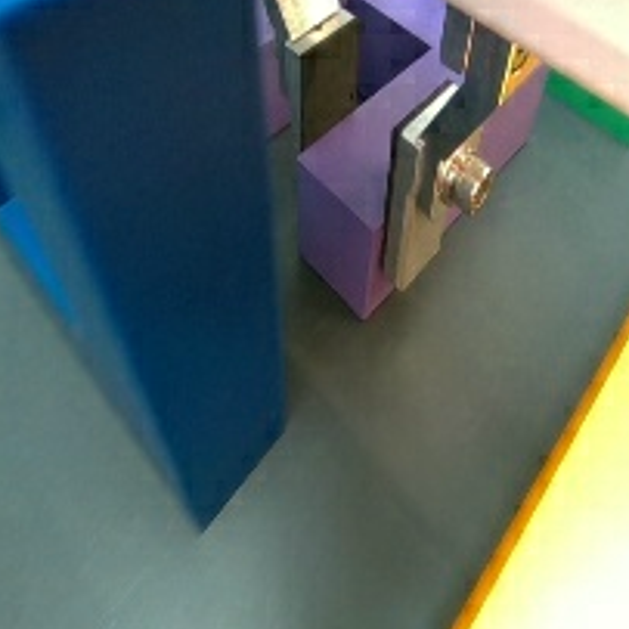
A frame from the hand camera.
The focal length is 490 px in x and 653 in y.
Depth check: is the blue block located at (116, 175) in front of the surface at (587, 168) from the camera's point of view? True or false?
true
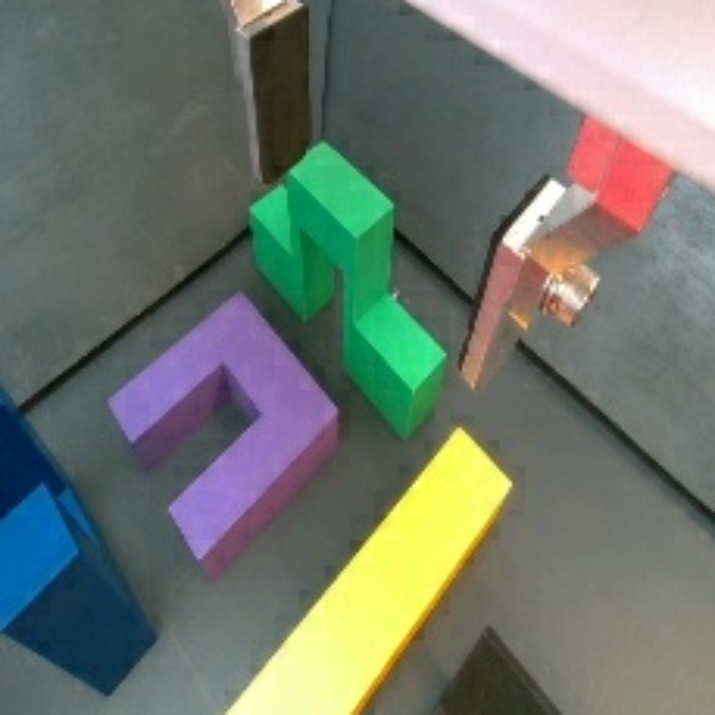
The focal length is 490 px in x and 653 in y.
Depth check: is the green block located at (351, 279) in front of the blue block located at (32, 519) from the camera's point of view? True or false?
false
